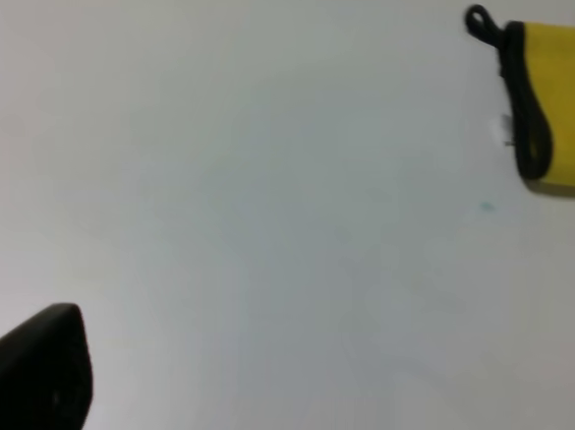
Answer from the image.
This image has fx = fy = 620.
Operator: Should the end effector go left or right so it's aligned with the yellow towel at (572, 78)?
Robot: Right!
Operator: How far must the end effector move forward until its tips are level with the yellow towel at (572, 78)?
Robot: 33.9 cm.
